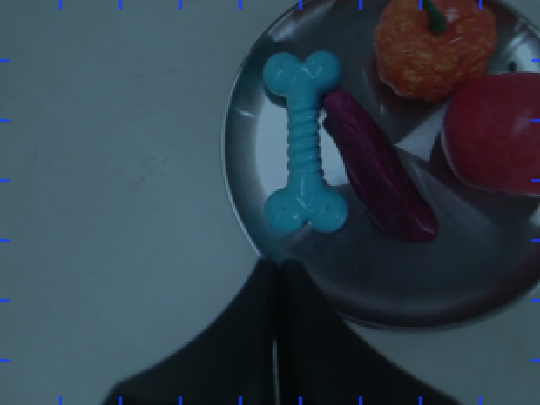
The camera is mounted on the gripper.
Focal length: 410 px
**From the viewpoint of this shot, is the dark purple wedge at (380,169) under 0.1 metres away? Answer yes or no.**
no

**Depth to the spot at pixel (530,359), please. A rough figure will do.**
about 0.29 metres

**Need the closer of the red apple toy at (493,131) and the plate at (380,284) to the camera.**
the red apple toy

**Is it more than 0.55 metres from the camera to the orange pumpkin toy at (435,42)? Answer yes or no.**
no

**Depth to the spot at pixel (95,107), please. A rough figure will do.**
about 0.34 metres

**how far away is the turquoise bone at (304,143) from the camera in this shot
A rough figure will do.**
about 0.30 metres

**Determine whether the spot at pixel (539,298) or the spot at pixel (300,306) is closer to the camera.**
the spot at pixel (300,306)

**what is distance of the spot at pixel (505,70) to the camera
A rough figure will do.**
about 0.31 metres

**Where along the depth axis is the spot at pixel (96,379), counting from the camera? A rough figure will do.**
about 0.31 metres

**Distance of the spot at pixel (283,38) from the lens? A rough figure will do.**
about 0.33 metres

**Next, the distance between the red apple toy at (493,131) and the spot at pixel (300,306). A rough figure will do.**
about 0.21 metres

